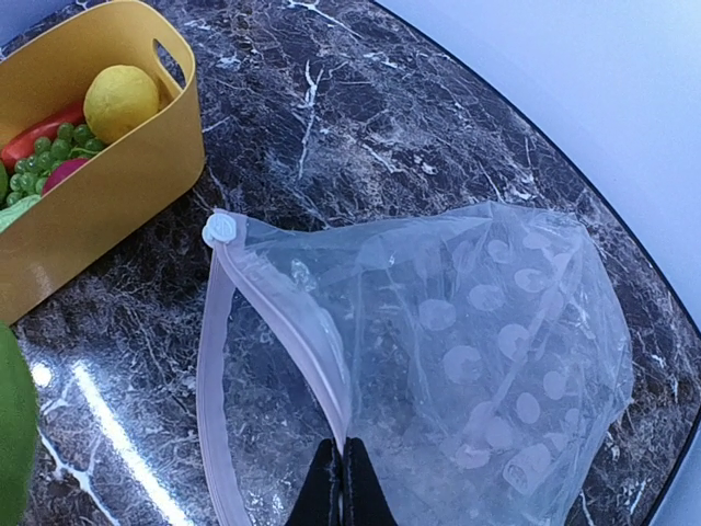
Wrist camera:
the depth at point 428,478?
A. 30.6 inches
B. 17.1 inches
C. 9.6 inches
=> C
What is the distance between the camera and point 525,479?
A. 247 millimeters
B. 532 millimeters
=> A
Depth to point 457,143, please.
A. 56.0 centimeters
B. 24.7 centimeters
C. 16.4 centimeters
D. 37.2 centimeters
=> D
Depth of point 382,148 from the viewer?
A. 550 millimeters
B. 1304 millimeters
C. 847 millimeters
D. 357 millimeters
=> D
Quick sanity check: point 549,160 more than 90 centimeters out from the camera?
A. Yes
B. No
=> B
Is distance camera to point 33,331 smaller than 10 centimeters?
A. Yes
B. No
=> B
